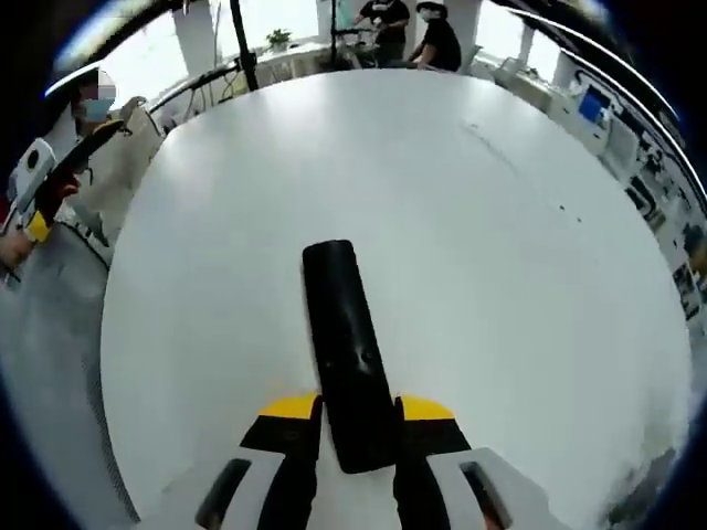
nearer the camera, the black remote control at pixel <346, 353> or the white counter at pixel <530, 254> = black remote control
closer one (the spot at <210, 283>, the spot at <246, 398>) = spot at <246, 398>
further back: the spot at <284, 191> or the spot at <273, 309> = spot at <284, 191>
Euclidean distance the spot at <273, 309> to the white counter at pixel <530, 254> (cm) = 23.1
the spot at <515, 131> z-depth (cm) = 29.6
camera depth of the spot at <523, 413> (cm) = 11.6
